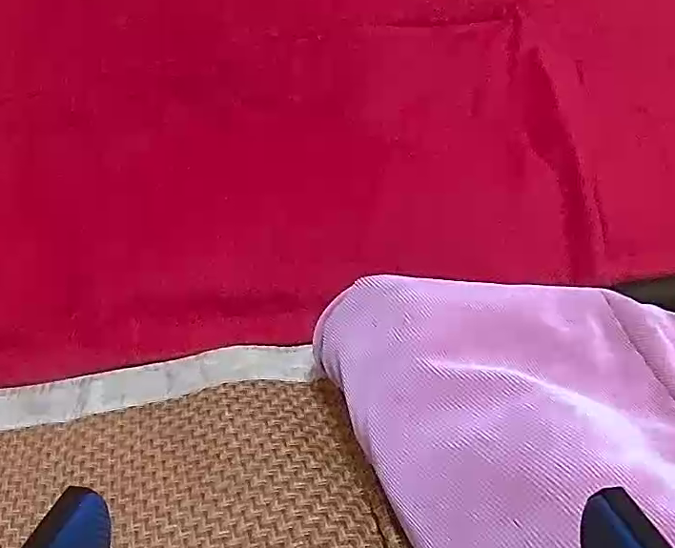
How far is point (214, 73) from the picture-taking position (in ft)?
1.509

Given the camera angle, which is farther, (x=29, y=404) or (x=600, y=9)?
(x=600, y=9)

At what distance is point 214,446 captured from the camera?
308mm

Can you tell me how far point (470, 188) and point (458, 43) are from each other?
0.463ft

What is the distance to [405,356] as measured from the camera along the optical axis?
26.1 centimetres

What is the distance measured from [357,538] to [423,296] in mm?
119

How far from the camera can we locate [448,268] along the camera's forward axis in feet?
1.463

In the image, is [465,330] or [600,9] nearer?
[465,330]

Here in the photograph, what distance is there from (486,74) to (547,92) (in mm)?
59

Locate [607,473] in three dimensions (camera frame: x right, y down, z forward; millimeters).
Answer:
(95, 68, 180)

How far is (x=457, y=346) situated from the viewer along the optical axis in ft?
0.844

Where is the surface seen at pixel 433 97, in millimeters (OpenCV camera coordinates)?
(81, -151, 477)

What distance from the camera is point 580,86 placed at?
1.641 ft

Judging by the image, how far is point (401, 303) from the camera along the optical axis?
0.281m

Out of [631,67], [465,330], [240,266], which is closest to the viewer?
[465,330]

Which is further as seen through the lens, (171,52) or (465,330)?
(171,52)

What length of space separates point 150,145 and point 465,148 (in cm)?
25.6

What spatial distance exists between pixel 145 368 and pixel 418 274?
0.212m

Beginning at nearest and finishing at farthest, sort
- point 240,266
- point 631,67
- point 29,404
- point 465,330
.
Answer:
point 465,330, point 29,404, point 240,266, point 631,67

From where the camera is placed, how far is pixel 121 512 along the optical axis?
0.269 m

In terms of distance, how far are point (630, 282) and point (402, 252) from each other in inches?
8.25

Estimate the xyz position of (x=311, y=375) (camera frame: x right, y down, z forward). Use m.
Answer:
(-0.016, 0.063, 0.355)

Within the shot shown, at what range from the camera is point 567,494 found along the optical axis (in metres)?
0.178
